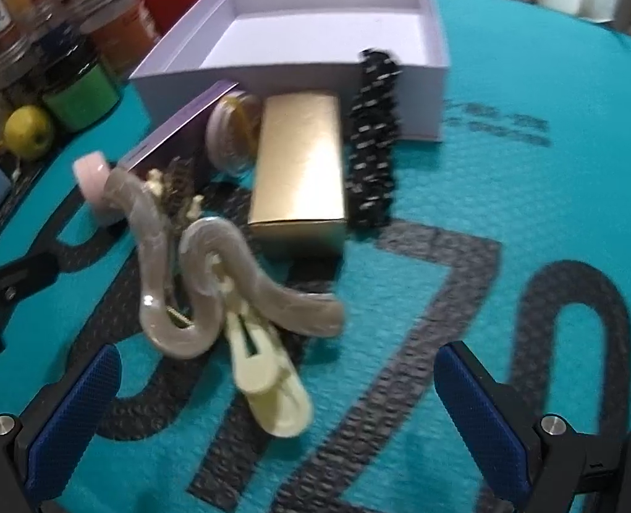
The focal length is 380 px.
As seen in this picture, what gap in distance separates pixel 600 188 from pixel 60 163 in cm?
44.4

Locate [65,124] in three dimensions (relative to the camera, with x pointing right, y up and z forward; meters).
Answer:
(-0.239, 0.125, 0.293)

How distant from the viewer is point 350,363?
17.6cm

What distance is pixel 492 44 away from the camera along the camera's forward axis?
0.993 feet

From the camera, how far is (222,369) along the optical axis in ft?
0.588

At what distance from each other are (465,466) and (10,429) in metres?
0.169

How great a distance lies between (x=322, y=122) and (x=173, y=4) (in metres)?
0.289

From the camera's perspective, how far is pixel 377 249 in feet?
0.676

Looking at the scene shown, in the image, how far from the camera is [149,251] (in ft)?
0.505

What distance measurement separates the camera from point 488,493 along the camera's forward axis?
0.134m

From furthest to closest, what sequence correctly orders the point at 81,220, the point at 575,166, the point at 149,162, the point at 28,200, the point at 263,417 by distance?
1. the point at 28,200
2. the point at 81,220
3. the point at 575,166
4. the point at 149,162
5. the point at 263,417

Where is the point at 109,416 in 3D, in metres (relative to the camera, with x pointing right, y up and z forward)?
(-0.105, -0.086, 0.166)

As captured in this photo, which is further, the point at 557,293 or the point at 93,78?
the point at 93,78

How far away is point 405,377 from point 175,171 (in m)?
0.156

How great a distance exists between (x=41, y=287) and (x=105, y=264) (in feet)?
0.231

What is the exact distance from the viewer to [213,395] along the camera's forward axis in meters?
0.172

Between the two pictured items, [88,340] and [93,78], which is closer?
[88,340]

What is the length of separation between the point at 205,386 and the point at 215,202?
117mm

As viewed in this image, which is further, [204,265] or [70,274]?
[70,274]

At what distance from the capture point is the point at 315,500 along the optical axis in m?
0.142

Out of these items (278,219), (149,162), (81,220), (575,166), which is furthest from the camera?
(81,220)

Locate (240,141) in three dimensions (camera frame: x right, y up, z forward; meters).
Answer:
(-0.046, 0.072, 0.228)

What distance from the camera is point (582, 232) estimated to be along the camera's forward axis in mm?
195
